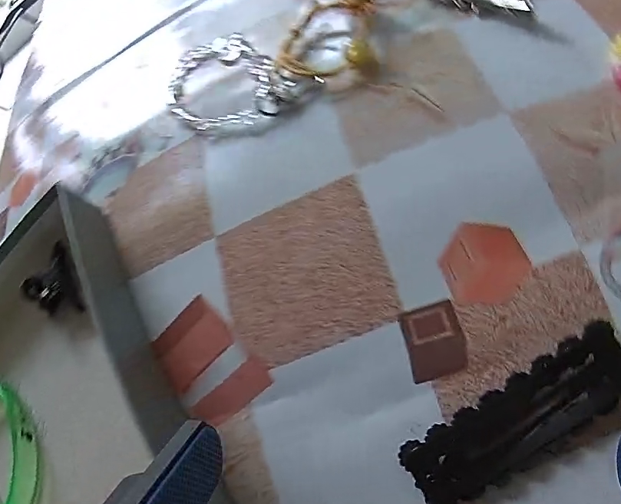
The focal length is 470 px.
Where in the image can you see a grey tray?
(104, 256)

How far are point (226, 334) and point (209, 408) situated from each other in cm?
3.0

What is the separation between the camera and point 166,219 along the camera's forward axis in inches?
8.77

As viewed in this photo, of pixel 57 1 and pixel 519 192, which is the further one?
pixel 57 1

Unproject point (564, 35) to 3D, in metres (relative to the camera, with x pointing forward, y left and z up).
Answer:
(0.182, -0.112, 0.105)

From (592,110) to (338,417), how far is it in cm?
15.8

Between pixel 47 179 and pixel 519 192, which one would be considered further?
pixel 47 179

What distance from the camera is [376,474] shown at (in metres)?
0.15

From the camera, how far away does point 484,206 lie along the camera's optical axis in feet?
0.55

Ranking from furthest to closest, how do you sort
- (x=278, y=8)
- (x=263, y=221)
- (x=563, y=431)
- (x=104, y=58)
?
(x=104, y=58), (x=278, y=8), (x=263, y=221), (x=563, y=431)

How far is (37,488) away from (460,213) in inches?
9.56

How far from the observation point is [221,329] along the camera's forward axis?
0.19 m

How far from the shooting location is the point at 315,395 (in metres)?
0.17

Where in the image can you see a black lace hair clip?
(522, 416)

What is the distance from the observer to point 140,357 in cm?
18.2

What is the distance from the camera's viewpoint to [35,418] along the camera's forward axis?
0.21 metres

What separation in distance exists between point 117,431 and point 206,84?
0.594 feet

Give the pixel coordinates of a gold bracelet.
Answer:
(336, 40)

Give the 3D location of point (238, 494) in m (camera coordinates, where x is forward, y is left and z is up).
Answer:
(0.162, 0.031, -0.090)

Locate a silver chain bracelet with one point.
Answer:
(224, 93)

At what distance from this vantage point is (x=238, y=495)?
0.16m
